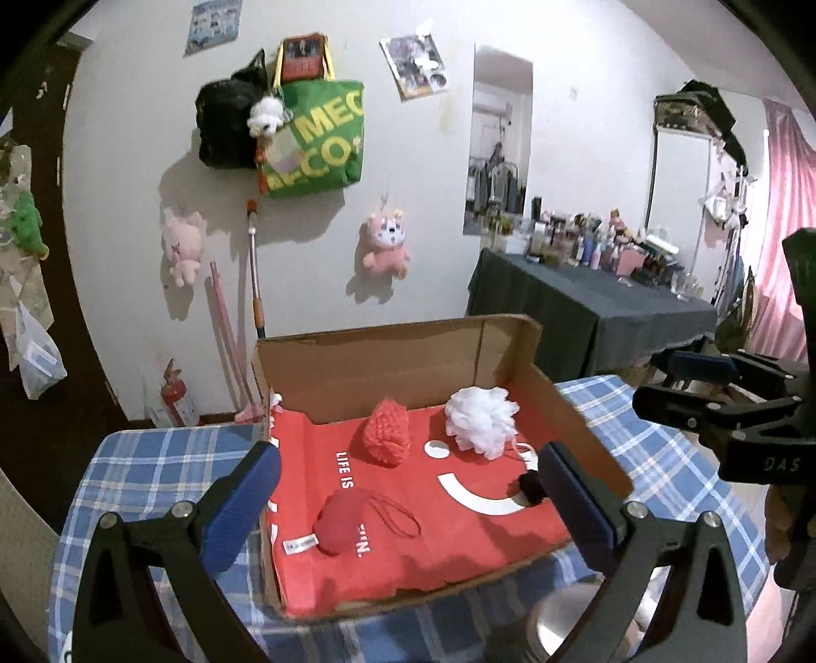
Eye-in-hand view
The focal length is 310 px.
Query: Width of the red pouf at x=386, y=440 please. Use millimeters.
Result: 55
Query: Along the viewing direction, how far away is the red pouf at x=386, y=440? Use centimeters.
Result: 34.3
